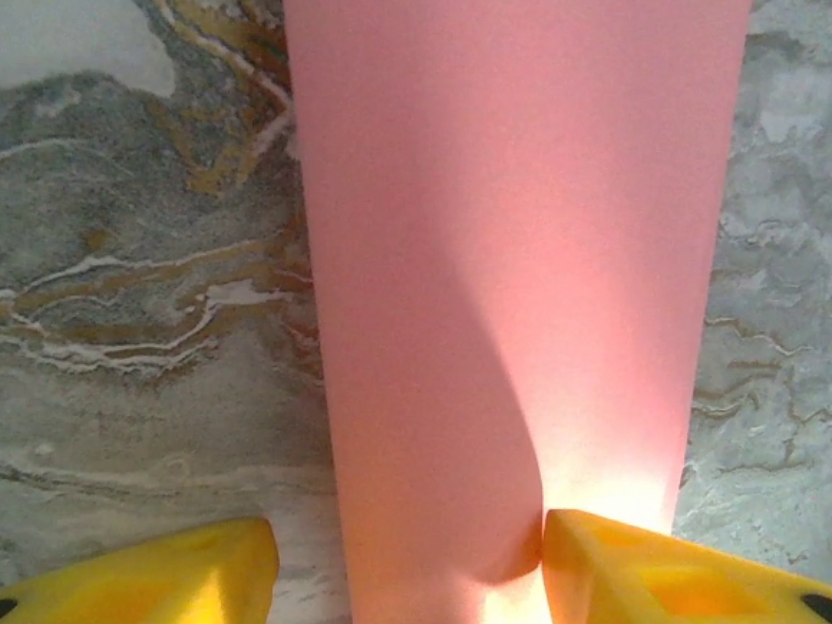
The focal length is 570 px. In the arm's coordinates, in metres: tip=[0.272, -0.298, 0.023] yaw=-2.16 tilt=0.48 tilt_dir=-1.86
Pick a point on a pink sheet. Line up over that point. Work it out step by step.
Pink sheet: pixel (515, 144)
Where the gripper would land: (397, 537)
Gap right in the image ≈ 0.017 m
Gap up in the image ≈ 0.063 m
Image right, in the arm's axes = (cos(yaw), sin(yaw)) = (cos(-2.16), sin(-2.16)) = (-0.556, -0.831)
Image up, in the arm's axes = (-sin(yaw), cos(yaw)) = (0.831, -0.556)
Move = gap right · image right + gap up · image up = 0.017 · (-0.556, -0.831) + 0.063 · (0.831, -0.556) = (0.043, -0.049) m
Target = tip + move = (0.272, -0.298) + (0.043, -0.049) = (0.315, -0.347) m
Distance to move = √(0.043² + (-0.049)²) = 0.065 m
Lined up already (within 0.02 m)? 0.065 ≥ 0.02, so no
